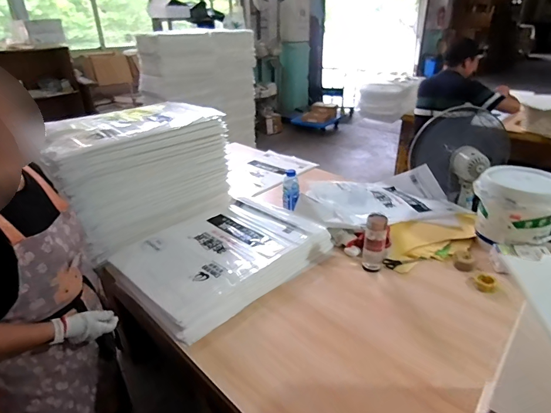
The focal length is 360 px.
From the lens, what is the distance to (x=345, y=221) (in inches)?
52.14

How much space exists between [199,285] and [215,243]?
0.715ft

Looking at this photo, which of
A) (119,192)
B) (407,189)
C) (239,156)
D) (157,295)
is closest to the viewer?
(157,295)

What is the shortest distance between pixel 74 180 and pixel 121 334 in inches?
37.84

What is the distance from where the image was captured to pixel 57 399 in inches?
36.17

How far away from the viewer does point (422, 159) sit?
6.290 ft

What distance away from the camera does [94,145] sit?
1096 mm

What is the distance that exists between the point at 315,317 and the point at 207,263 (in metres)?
0.371

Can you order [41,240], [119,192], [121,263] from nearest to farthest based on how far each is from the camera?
[41,240]
[121,263]
[119,192]

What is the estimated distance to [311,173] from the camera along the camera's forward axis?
194.3cm

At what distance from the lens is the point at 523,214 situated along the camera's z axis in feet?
3.749

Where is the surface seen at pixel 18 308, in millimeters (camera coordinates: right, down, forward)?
(-580, 230, 818)

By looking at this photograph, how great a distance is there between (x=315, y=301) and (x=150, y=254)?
55.4cm

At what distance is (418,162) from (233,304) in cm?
133.6

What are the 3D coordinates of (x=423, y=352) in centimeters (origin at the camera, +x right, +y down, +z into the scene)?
(37.0, 36.5, 90.2)

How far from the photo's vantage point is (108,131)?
45.39 inches

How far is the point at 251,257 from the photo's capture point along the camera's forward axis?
1.165 m

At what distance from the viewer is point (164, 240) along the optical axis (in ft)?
4.125

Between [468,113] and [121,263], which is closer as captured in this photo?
[121,263]

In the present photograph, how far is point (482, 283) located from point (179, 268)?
92.0cm

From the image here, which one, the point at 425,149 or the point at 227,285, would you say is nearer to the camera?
the point at 227,285

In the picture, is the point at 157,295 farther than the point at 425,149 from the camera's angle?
No

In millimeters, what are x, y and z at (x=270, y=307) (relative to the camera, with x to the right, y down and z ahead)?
(-14, 295, 1056)
